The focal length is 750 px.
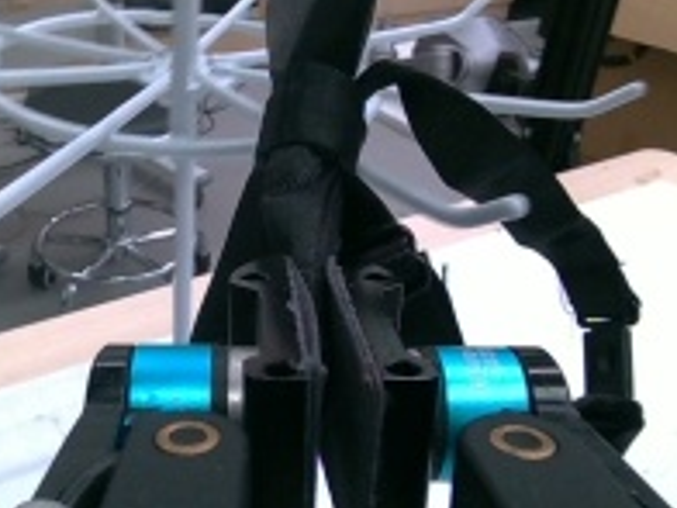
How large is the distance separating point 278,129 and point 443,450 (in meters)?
0.063

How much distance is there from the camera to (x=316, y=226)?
11.8 cm

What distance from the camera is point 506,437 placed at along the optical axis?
0.243ft

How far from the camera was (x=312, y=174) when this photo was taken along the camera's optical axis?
124 mm

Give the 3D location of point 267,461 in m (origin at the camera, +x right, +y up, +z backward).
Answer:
(-0.008, -0.023, -0.081)

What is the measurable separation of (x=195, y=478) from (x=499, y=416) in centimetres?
3.1

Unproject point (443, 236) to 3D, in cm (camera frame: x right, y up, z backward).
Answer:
(7.3, 1.2, -55.1)

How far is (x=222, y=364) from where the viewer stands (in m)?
0.086

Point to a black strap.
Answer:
(347, 219)

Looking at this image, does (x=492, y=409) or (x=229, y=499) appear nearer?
(x=229, y=499)

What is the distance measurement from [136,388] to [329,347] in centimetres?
2.6

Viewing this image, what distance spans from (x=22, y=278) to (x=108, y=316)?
1249 millimetres

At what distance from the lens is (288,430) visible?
8.2 centimetres

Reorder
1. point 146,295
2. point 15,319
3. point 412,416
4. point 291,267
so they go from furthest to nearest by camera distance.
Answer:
1. point 15,319
2. point 146,295
3. point 291,267
4. point 412,416

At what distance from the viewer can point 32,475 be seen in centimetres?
32.0

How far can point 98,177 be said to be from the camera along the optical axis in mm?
2003

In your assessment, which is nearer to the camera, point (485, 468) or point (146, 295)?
point (485, 468)

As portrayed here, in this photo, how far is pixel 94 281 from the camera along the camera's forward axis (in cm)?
156.2
